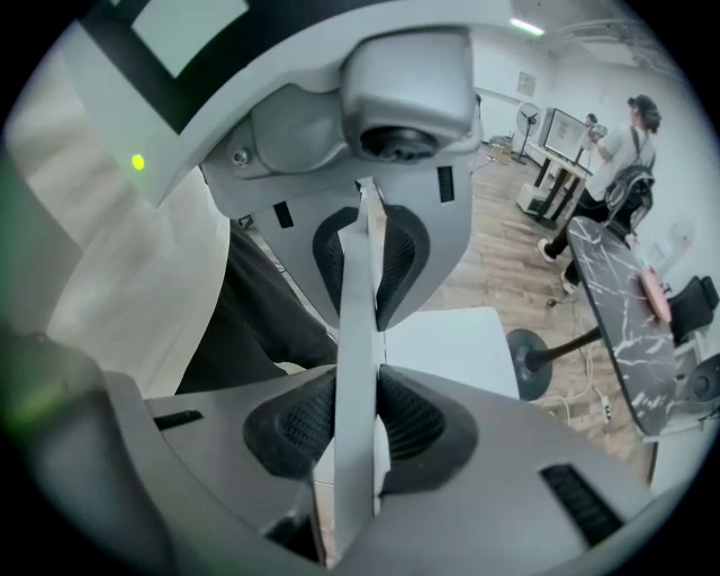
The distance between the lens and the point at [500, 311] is 91.3 cm.
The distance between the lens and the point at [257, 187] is 6.4 cm.
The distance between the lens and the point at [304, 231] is 8.2 cm.
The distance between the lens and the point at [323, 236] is 8.6 cm.
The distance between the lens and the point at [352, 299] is 9.5 cm.
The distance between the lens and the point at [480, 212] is 146.6 cm.
